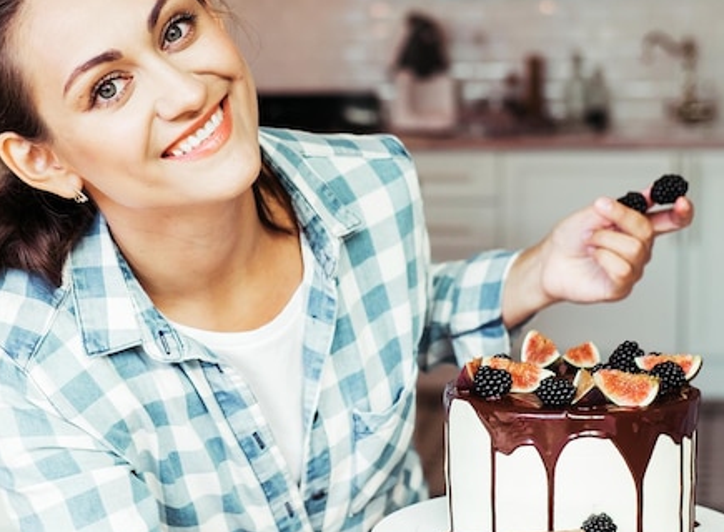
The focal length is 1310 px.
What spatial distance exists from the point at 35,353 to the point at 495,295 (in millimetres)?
586

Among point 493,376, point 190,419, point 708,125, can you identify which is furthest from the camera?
point 708,125

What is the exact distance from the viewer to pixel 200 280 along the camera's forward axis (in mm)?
1438

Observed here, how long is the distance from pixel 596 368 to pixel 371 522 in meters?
0.42

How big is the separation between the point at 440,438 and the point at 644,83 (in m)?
1.89

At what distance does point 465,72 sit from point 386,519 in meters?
4.38

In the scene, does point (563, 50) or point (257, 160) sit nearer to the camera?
point (257, 160)

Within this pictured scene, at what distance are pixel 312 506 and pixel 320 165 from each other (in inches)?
16.1

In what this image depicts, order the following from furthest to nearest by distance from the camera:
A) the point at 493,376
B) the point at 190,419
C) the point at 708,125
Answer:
the point at 708,125
the point at 190,419
the point at 493,376

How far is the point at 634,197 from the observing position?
1390mm

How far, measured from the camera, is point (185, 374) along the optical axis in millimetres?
1363

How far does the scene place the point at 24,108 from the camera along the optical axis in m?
1.32

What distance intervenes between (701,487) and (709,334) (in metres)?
1.03

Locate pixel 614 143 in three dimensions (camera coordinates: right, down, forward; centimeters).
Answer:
(89, -43, 466)

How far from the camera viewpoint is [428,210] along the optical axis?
4843mm

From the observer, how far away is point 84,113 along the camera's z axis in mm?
1256

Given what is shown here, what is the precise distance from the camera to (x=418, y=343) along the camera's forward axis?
1.57 m

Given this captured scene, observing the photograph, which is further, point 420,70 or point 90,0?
point 420,70

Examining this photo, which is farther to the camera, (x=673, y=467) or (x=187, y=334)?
(x=187, y=334)

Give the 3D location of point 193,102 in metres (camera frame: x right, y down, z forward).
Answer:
(-0.15, -0.15, 1.21)

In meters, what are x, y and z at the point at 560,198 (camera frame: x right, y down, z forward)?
(0.71, -0.24, 4.74)

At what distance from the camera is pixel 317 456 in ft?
4.72

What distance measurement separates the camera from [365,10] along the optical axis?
218 inches
